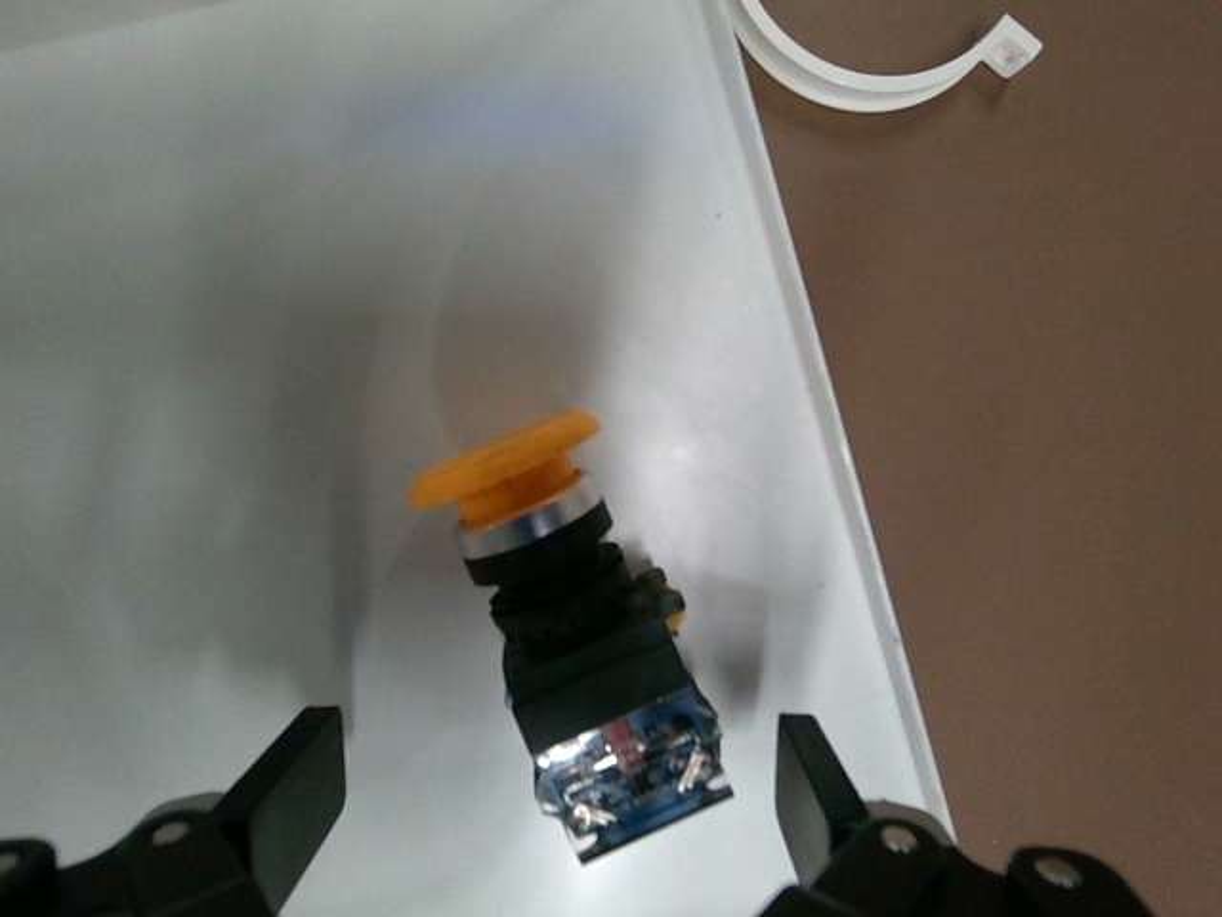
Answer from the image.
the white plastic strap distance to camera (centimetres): 37.5
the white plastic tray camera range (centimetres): 15.2
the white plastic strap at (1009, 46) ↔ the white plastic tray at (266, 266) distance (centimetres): 39.2
